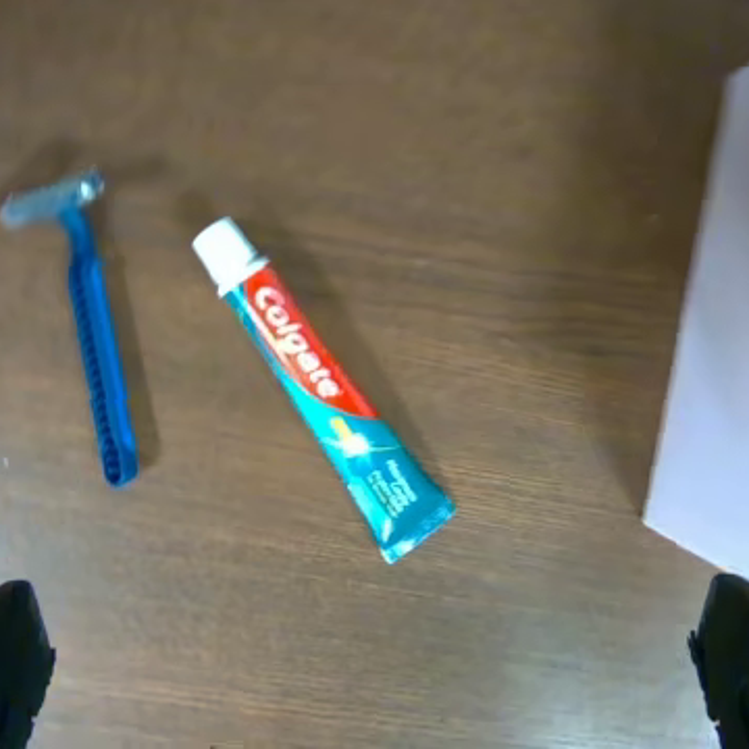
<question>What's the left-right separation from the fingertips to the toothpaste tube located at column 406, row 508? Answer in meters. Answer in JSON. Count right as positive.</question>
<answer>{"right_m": 0.012}</answer>
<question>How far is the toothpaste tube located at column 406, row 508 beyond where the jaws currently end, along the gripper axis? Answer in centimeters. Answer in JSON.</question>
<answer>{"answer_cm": 14.2}</answer>
